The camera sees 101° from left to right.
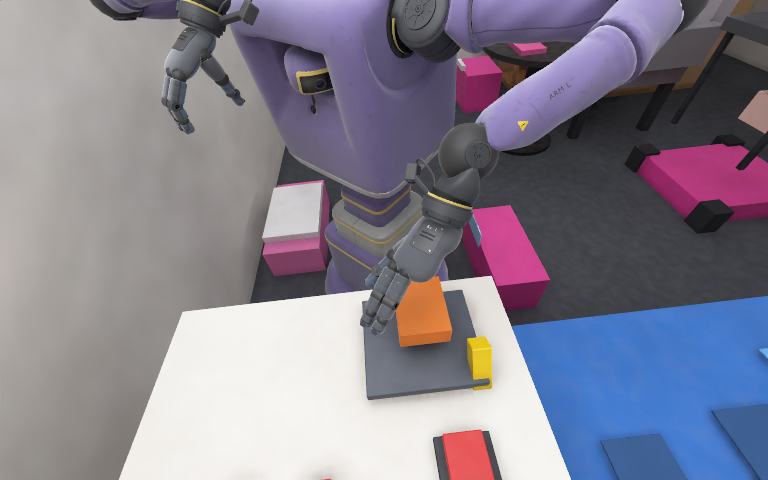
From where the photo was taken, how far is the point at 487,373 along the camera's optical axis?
48.7 centimetres

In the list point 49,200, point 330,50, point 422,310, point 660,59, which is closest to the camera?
point 422,310

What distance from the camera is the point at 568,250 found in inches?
65.31

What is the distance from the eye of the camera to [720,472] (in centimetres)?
62.3

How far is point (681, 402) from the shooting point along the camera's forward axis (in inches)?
27.86

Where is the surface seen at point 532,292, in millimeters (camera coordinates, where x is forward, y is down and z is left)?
(1354, 223, -631)

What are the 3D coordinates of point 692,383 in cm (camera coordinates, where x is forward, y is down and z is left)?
(73.1, 32.9, -70.8)

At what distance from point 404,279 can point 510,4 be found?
410 mm

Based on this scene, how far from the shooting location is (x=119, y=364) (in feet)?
2.625

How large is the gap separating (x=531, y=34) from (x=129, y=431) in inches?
47.53

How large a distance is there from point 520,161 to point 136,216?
2.148 metres

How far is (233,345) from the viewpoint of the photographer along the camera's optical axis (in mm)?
576

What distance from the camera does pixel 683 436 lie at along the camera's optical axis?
666 millimetres

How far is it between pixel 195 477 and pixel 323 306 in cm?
30.4

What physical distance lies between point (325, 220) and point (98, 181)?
3.593 ft

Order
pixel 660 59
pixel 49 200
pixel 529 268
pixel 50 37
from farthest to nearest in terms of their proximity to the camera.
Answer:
pixel 660 59, pixel 529 268, pixel 50 37, pixel 49 200

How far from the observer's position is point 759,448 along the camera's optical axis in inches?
24.95

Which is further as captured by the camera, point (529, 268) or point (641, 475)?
point (529, 268)

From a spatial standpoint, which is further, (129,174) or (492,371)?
(129,174)

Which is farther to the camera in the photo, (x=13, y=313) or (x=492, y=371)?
(x=13, y=313)

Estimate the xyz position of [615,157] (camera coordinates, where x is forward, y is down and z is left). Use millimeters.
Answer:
(2153, -557, -1563)

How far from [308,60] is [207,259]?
0.937 metres

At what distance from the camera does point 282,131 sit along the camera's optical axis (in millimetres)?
874
